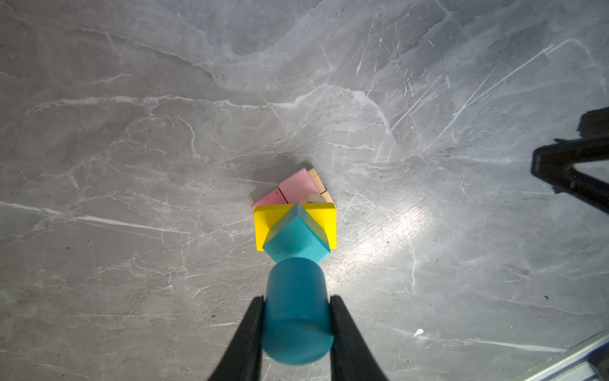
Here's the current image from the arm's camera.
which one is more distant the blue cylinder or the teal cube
The teal cube
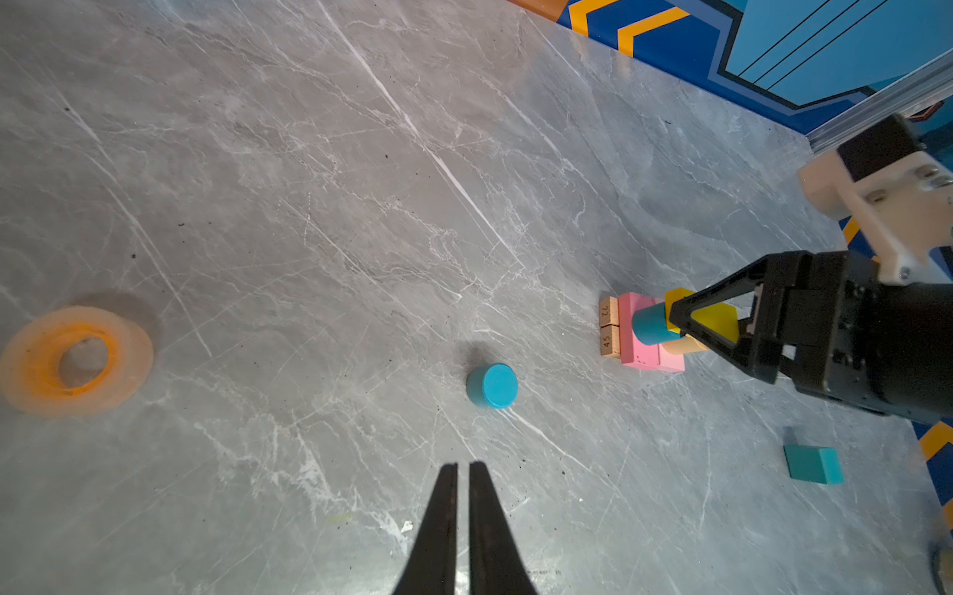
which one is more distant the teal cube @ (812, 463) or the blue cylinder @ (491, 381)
The teal cube
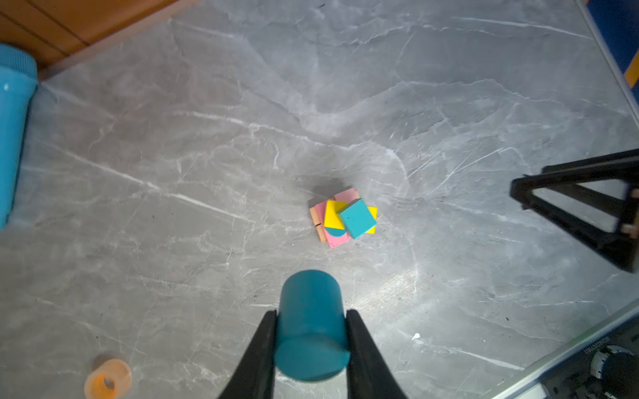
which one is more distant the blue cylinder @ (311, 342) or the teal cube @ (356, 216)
The teal cube
